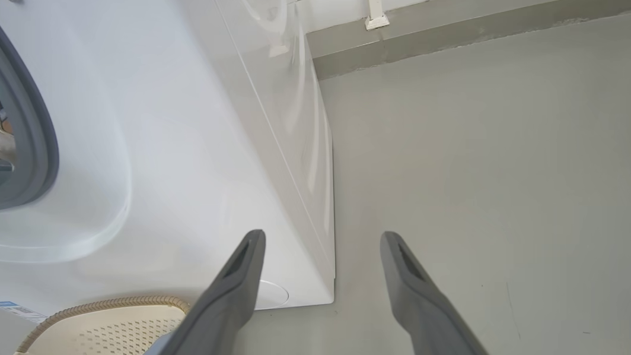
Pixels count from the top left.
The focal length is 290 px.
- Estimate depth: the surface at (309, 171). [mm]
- approximately 351 mm
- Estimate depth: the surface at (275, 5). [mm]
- approximately 317 mm
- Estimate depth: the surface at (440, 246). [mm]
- approximately 425 mm
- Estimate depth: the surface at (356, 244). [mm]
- approximately 462 mm
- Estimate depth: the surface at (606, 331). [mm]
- approximately 297 mm
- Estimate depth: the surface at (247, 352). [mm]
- approximately 396 mm
